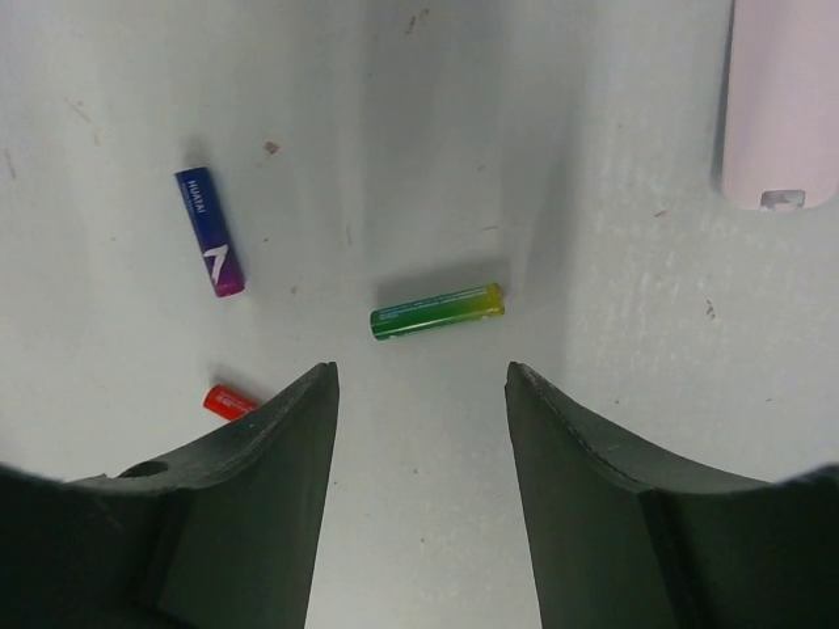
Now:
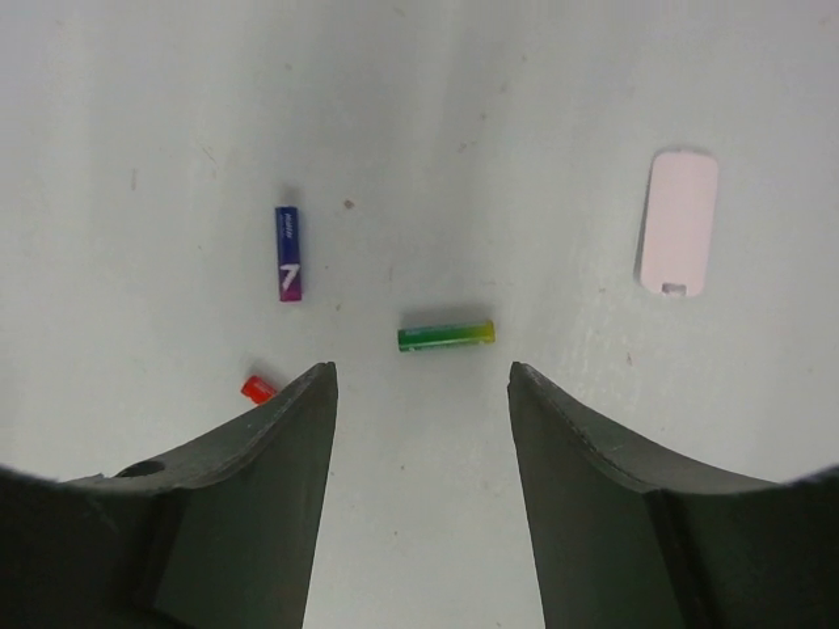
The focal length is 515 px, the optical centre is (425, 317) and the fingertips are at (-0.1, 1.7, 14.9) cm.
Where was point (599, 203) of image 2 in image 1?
[644, 75]
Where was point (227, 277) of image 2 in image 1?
[154, 271]
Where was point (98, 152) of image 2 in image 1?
out of view
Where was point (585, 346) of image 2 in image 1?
[641, 300]
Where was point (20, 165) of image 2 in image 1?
out of view
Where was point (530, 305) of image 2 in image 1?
[550, 253]
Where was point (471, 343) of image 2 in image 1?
[469, 320]
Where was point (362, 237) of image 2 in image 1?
[300, 192]
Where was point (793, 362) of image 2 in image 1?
out of view
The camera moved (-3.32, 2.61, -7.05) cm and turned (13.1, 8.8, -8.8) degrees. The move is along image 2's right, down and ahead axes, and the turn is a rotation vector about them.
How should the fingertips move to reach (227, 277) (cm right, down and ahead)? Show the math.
In image 1: (154, 271)
Lens distortion: small
With the camera's turn undone = (154, 271) rotated by (-13.1, -8.8, 8.8) degrees = (47, 339)
Parallax in x = 47 - 227 = -180 px
Pixels from centre = 47 - 425 = -378 px
Depth = (focal length * move right - pixels from centre * move ahead) / parallax = (515 * (-3.32) - (-378) * (-7.05)) / (-180) = (-1709.8 - 2664.9) / (-180) = -4374.7 / (-180) = 24.3 cm
Right of the camera = (x - centre x) * depth / focal length = (227 - 425) * 24.3 / 515 = -9.3 cm
Down from the camera = (y - centre y) * depth / focal length = (277 - 317) * 24.3 / 515 = -1.9 cm
From the fingertips = (right, down, depth) - fingertips = (-9.3, -1.9, 24.3) - (-0.1, 1.7, 14.9) = (-9.2, -3.6, 9.4) cm
Would closing now pinch that exact spot? no
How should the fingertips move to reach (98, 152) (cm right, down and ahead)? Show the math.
In image 1: out of view, so can't triangulate
Depth by eye ~ 24.2 cm
Right of the camera ~ -15.6 cm
Down from the camera ~ -7.9 cm
From the fingertips = (right, down, depth) - fingertips = (-15.6, -7.9, 24.2) - (-0.1, 1.7, 14.9) = (-15.5, -9.6, 9.3) cm
Would closing now pinch that exact spot? no
